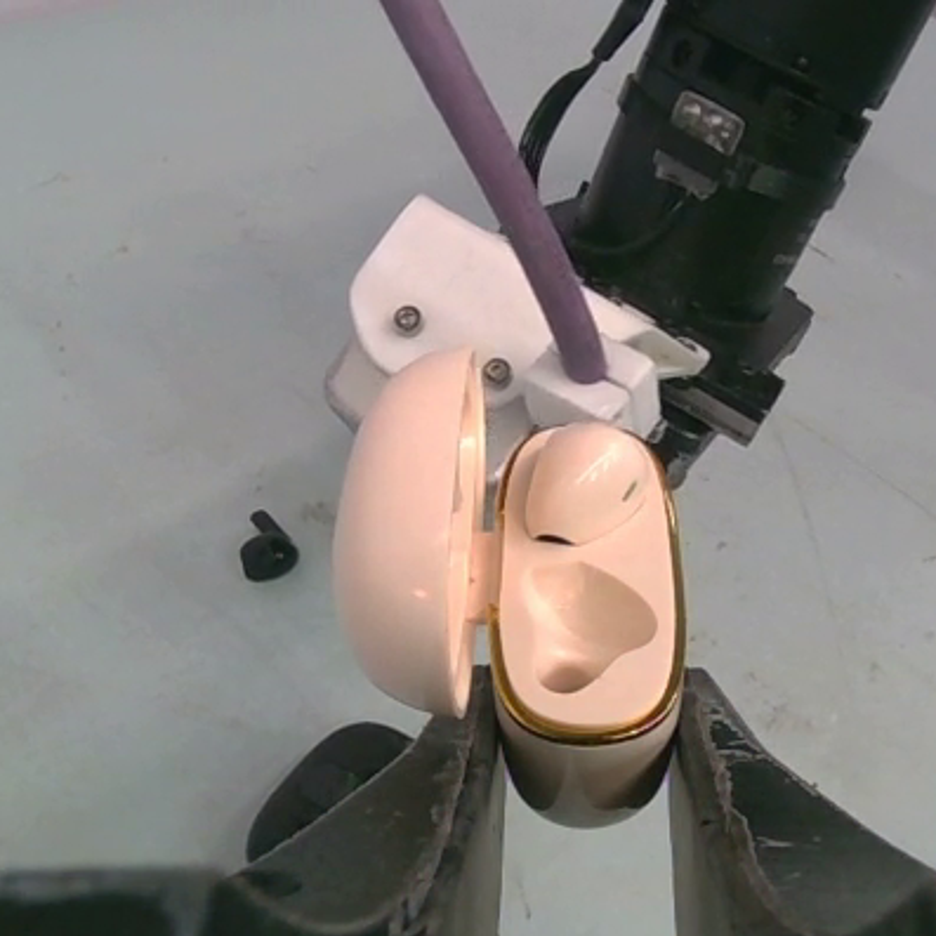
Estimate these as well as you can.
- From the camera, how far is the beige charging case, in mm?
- 122 mm
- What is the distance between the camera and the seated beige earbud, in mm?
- 124 mm
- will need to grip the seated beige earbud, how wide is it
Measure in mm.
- 14 mm
